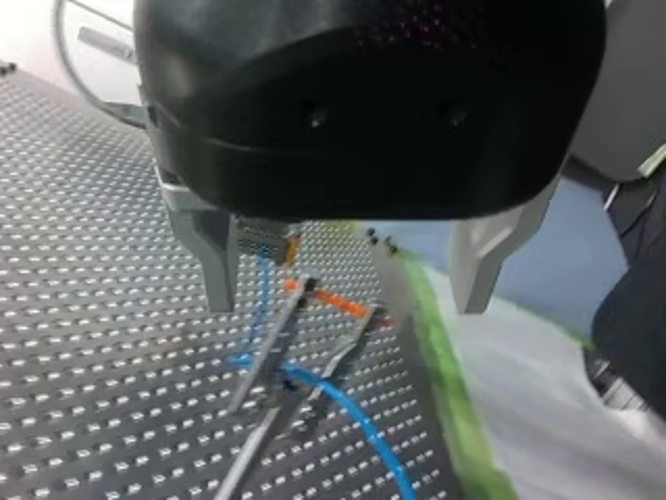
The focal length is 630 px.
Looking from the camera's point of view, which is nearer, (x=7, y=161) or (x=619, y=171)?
(x=7, y=161)

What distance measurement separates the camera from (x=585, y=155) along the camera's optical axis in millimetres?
1332

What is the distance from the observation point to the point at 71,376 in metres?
0.358

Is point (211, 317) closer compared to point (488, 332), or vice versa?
point (211, 317)

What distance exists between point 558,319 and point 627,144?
501mm

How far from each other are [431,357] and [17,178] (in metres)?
0.409

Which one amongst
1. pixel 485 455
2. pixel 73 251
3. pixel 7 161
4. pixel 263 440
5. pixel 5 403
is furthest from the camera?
pixel 7 161

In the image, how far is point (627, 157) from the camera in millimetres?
1291

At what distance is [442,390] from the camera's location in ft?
1.845

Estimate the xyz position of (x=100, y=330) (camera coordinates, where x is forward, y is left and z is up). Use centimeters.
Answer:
(40.4, 15.1, -5.2)

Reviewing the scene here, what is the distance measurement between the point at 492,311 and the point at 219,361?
19.60 inches

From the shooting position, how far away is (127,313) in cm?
43.4

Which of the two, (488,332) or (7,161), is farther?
(488,332)

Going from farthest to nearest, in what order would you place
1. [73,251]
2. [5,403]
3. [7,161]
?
[7,161] → [73,251] → [5,403]

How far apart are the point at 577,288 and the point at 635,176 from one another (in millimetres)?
362

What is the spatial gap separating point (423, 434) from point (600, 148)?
100.9 cm

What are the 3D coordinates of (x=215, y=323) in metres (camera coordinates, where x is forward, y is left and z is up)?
(0.475, 0.089, -0.056)

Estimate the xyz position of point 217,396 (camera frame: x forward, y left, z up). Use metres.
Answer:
(0.402, 0.074, -0.095)

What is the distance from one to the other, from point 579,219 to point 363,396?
920mm

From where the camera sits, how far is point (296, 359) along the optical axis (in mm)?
488

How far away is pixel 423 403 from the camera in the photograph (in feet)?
1.726

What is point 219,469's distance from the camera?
346mm

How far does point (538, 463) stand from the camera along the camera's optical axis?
21.21 inches
